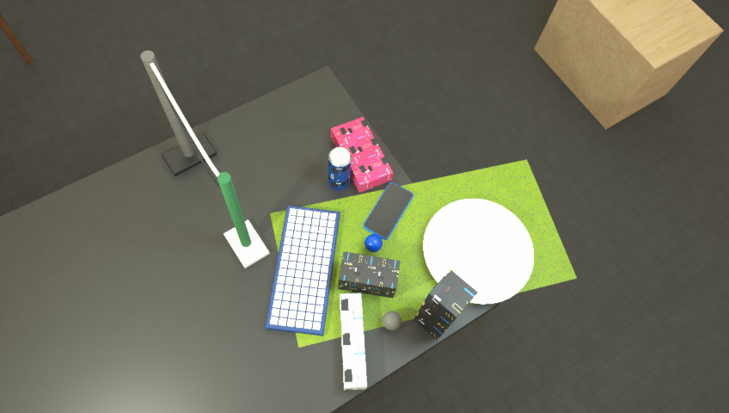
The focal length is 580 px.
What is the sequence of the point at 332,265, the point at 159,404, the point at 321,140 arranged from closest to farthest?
1. the point at 159,404
2. the point at 332,265
3. the point at 321,140

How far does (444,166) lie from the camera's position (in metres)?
2.35

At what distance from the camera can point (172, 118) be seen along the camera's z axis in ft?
4.22

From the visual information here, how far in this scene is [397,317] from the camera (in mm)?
1285

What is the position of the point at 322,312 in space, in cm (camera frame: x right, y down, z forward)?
(-9.4, 23.8, 130.5)

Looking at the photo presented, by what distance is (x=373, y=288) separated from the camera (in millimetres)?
1297

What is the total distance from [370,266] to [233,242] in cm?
33.2

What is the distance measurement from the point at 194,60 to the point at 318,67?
0.53m

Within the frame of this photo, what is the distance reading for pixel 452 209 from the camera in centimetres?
142.7

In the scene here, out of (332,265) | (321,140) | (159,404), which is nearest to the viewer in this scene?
(159,404)

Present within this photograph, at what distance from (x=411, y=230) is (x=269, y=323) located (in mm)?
404

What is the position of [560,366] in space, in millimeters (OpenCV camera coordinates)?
(688, 561, 2044)

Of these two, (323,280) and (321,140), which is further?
(321,140)

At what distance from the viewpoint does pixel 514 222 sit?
1421 millimetres

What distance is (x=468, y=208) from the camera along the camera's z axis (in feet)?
4.70

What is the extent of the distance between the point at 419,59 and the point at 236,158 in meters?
1.34

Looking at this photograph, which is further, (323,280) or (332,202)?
(332,202)

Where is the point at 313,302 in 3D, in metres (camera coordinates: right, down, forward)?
(-0.115, 0.216, 1.310)

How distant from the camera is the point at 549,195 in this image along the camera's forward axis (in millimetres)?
2322

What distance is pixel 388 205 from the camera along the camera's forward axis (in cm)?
143.1

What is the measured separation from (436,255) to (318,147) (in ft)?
1.35

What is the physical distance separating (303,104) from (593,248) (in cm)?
132.6
